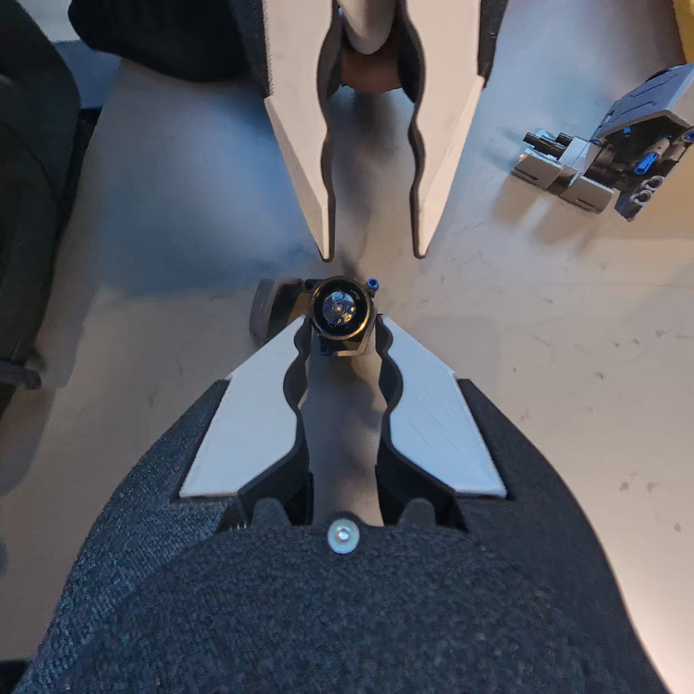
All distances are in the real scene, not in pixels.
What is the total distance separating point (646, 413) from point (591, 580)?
14.9 centimetres

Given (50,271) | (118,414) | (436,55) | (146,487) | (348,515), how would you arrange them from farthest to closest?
(50,271) → (118,414) → (348,515) → (436,55) → (146,487)

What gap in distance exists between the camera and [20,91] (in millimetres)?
166

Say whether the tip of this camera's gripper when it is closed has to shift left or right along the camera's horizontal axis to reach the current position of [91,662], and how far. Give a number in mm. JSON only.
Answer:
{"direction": "left", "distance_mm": 34}

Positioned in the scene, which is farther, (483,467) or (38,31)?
(38,31)

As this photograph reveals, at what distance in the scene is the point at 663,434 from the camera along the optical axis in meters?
0.15

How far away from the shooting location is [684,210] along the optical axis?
169mm

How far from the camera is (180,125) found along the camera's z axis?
0.21m

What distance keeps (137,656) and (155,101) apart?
310 mm

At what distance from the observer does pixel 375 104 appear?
0.20 m

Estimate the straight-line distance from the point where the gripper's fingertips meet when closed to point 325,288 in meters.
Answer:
0.02

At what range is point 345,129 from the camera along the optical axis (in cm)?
20.0

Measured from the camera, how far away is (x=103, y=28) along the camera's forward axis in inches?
8.65

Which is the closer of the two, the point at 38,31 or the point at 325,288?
the point at 325,288

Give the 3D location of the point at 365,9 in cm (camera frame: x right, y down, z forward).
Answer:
(0.8, -14.1, 12.2)

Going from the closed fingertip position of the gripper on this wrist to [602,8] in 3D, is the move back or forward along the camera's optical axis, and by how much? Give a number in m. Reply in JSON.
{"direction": "forward", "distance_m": 0.050}

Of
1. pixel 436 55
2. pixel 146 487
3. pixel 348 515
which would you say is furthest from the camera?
pixel 348 515

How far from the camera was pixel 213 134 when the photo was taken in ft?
0.68

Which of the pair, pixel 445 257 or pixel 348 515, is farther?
pixel 445 257

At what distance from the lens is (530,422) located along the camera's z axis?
153 millimetres

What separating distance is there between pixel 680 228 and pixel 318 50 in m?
0.21

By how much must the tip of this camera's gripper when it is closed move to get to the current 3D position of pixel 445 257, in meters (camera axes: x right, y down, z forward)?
(0.059, -0.040, 0.023)

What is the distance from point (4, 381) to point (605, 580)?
244 millimetres

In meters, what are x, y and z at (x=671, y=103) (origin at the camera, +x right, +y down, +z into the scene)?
(0.148, -0.111, 0.133)

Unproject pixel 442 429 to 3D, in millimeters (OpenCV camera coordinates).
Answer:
(25, 22, 77)

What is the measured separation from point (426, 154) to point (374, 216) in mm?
74

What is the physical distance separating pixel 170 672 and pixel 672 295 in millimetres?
246
